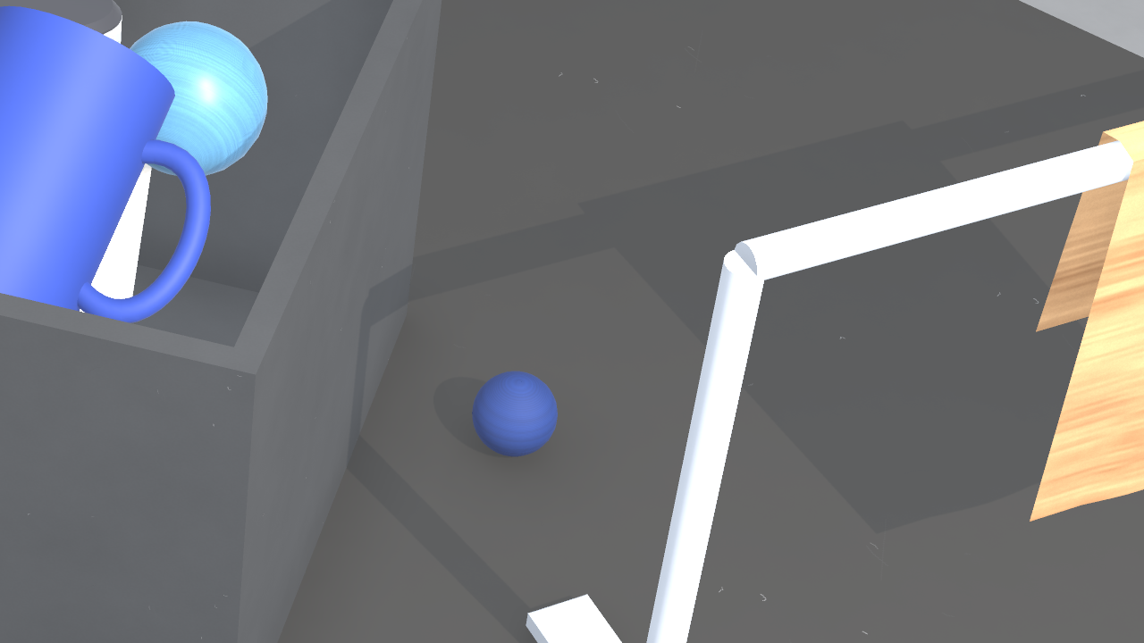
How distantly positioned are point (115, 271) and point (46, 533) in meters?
0.140

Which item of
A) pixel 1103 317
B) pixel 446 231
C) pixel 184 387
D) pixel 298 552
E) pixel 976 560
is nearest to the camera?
pixel 184 387

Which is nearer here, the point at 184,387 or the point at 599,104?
the point at 184,387

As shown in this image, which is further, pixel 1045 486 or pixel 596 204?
pixel 596 204

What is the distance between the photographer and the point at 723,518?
1371 millimetres

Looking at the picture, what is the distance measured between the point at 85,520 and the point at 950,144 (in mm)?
633

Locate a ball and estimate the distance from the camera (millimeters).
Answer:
(207, 92), 1239 millimeters

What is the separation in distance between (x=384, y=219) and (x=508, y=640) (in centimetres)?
19.4

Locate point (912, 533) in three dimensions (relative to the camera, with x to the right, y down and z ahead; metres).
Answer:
(0.158, 0.099, 1.379)

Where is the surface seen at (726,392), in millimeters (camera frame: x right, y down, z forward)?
(58, 27, 1115)

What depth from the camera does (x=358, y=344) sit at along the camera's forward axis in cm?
131.7

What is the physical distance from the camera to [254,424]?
1102 mm

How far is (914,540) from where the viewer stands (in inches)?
54.14

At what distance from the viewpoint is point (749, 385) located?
1.443 metres

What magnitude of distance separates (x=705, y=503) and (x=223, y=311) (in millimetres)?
364

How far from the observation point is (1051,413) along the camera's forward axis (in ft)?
4.773

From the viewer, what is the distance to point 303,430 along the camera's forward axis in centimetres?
121.9

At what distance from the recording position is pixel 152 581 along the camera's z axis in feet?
3.818
